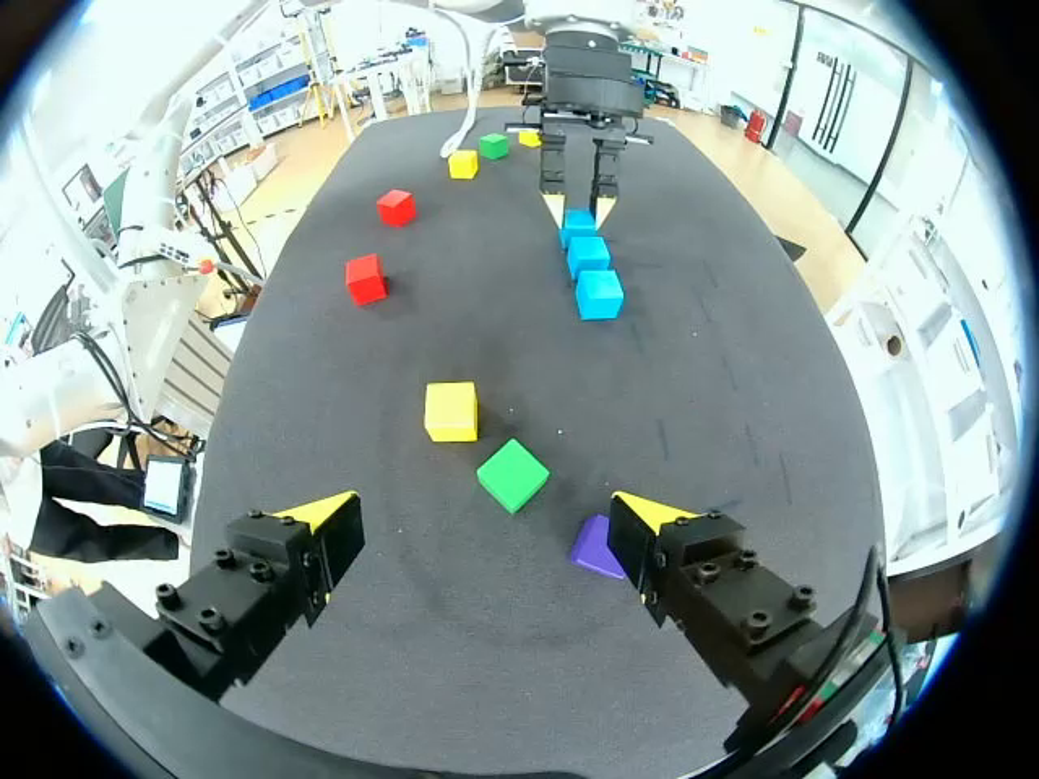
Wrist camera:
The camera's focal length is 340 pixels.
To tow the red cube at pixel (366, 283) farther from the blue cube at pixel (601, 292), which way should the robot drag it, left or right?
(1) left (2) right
1
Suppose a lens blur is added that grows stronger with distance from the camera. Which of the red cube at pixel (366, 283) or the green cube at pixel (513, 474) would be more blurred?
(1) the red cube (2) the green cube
1
